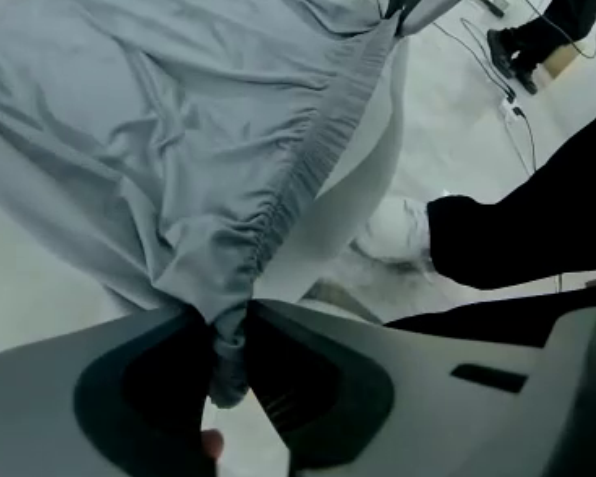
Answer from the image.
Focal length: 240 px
> closer to camera: the surface at (69,320) or the surface at (234,52)?
1) the surface at (69,320)
2) the surface at (234,52)
1)
> Estimate how far from the lens the surface at (387,245) is.
1) 1.360 meters
2) 0.378 meters
3) 0.717 meters
2)
> What depth would a depth sensor at the camera report for the surface at (426,338)?
1) 0.052 meters
2) 0.075 meters
2)
> What's the distance to the surface at (233,99) from the camera position?
1) 0.128 meters
2) 0.069 meters
1)
> Please determine how far apart the surface at (387,245) and the surface at (91,5) are.
1) 0.917 meters
2) 0.215 meters
3) 0.444 meters
4) 0.104 meters
3)
> Can you measure the surface at (426,338) to the surface at (341,169)?
1) 0.127 meters
2) 0.247 meters
1)
> From the camera's point of view, is the surface at (341,169) more than 0.28 meters away?
1) Yes
2) No
2)
> In the actual world, the surface at (233,99) is how far from the surface at (234,52)?
1) 0.036 meters
2) 0.121 meters
3) 0.066 meters
4) 0.020 meters
1)
